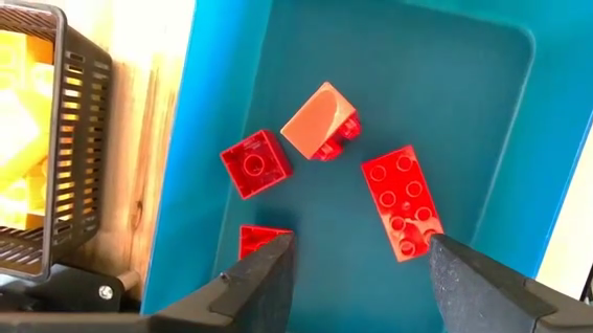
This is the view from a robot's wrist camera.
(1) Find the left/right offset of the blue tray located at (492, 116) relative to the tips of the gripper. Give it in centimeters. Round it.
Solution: right 9
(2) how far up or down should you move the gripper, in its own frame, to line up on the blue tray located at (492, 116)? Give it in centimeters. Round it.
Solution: up 3
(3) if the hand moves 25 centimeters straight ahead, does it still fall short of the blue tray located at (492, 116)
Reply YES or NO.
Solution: NO
